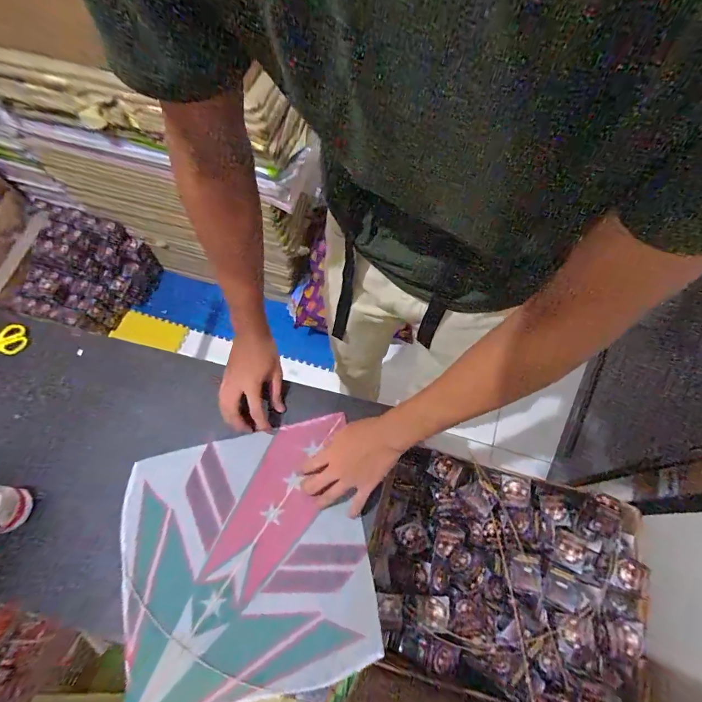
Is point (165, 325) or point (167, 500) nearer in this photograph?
point (167, 500)

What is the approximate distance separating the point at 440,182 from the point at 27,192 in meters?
1.67

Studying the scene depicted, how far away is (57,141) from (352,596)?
1.48 metres

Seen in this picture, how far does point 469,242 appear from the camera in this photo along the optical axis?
40.9 centimetres

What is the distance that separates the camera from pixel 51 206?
1.55 m

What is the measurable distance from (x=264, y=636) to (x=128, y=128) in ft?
3.60

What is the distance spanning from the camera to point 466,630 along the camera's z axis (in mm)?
679

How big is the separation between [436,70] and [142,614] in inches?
27.46

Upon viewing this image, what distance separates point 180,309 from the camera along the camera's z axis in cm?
153.7

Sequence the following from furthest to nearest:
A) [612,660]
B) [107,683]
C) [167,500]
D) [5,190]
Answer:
[5,190]
[107,683]
[612,660]
[167,500]

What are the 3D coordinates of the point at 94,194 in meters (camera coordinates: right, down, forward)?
(-0.834, -0.503, 1.347)

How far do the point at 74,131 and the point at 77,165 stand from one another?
9.8 cm

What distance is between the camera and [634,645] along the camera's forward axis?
0.64 meters

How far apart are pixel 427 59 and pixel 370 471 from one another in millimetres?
425

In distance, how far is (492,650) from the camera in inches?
26.49

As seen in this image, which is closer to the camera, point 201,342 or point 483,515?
point 483,515

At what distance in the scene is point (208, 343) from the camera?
1.55 metres

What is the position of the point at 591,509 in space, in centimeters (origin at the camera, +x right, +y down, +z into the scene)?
(52.9, 35.0, 78.9)

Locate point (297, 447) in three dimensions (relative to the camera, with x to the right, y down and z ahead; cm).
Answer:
(-8.0, 15.2, 58.9)

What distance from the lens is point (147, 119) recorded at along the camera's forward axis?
97.2 cm

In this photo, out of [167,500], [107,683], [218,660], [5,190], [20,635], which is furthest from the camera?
[5,190]

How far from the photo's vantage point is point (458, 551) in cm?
75.5
